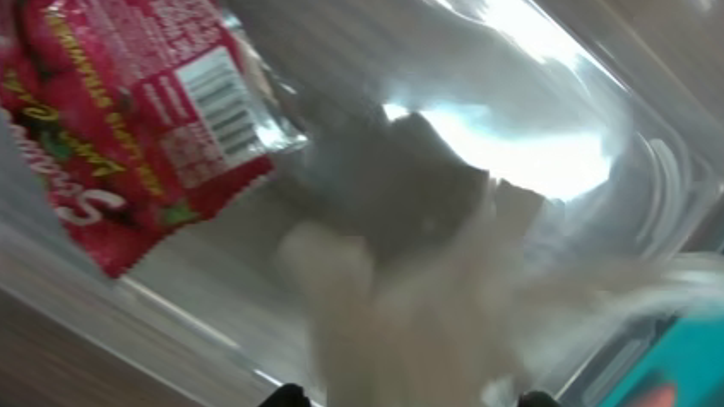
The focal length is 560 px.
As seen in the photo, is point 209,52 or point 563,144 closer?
point 209,52

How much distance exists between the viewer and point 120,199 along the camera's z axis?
0.523 ft

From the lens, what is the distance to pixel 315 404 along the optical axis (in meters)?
0.211

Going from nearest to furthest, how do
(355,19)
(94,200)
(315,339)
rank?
(94,200) → (355,19) → (315,339)

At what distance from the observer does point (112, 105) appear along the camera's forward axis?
6.49 inches

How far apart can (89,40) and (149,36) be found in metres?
0.016

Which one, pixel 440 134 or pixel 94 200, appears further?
pixel 440 134

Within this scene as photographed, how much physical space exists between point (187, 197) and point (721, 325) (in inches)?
8.29

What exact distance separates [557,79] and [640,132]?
3.8 cm

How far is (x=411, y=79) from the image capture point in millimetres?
188

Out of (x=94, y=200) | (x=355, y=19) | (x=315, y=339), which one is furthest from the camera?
(x=315, y=339)

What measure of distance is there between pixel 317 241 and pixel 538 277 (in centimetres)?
8.2

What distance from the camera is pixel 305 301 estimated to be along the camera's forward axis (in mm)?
203

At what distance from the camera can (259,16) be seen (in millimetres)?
182

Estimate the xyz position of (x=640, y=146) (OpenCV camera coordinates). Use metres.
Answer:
(0.103, -0.021, 0.197)

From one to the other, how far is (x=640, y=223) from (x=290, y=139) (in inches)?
5.27

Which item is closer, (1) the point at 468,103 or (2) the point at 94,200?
(2) the point at 94,200

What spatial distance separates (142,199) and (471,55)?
113 millimetres

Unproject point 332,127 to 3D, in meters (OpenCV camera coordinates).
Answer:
(-0.009, -0.026, 0.190)

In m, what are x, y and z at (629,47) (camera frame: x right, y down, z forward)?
(0.095, -0.056, 0.190)

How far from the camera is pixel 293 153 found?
191 mm

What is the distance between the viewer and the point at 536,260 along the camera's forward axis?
0.202 metres

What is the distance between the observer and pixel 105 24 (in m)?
0.166
